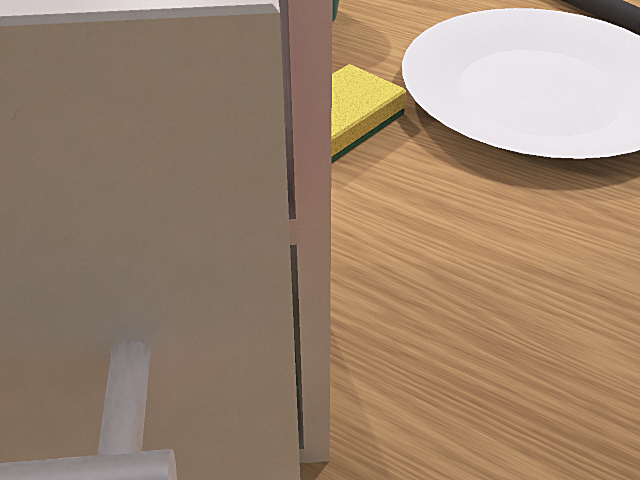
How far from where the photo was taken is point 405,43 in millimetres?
774

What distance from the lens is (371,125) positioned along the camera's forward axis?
2.121 ft

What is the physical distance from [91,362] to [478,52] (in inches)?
25.82

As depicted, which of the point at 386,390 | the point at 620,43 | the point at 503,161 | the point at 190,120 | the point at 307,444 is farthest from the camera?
the point at 620,43

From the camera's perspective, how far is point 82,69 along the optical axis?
11.4cm

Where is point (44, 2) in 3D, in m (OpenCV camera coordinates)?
(-0.040, -0.034, 0.111)

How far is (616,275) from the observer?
533 mm

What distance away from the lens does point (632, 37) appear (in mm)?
739

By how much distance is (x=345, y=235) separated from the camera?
0.56 metres

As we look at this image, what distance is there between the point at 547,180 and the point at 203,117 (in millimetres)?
530

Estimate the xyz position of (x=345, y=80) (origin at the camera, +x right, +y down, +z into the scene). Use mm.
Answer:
(22, -140, 674)

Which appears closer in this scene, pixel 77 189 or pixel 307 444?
pixel 77 189

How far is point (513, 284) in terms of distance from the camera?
528 mm

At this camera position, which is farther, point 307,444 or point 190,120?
point 307,444

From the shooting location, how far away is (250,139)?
0.12 metres

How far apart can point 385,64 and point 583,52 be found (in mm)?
193

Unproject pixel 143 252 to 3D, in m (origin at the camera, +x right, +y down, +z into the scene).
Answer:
(-0.032, 0.002, 0.140)

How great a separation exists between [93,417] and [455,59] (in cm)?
62.7

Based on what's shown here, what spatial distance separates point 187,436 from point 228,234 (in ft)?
0.21

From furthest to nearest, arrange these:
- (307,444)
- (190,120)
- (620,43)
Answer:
(620,43), (307,444), (190,120)

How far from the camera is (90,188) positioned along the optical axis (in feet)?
0.42

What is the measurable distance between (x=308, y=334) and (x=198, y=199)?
0.23m
